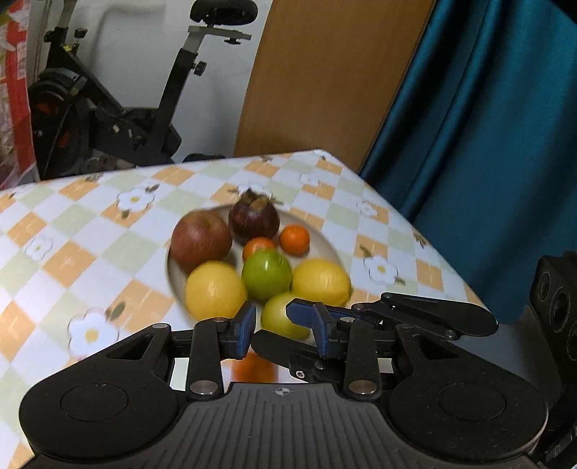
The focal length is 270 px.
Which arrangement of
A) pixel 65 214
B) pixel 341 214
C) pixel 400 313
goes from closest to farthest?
1. pixel 400 313
2. pixel 65 214
3. pixel 341 214

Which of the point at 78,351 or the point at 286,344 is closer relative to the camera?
the point at 286,344

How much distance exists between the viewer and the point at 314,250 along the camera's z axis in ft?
1.08

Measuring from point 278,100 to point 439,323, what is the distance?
0.51 m

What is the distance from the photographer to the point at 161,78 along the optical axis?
0.90 metres

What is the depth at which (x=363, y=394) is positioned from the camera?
0.06 m

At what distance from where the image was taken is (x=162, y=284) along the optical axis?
0.25m

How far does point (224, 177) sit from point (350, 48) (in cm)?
36.2

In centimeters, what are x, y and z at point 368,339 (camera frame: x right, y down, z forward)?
(3.0, 3.3, 8.6)

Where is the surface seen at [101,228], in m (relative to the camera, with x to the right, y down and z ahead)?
(-0.221, -0.019, 0.276)

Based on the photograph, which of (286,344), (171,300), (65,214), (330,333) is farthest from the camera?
(65,214)

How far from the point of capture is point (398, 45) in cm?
40.6

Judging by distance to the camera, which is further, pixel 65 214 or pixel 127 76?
pixel 127 76

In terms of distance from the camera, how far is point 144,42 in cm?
77.6

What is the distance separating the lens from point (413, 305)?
16.3 centimetres

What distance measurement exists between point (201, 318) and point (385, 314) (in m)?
0.14

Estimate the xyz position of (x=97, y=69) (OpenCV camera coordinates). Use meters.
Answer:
(-0.836, -0.791, 0.805)

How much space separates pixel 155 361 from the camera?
67 millimetres

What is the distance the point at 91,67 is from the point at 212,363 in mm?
1392

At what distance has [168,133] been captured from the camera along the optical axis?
2.842ft

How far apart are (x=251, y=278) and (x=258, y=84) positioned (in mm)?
434

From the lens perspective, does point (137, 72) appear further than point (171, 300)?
Yes

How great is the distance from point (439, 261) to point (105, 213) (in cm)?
52.2
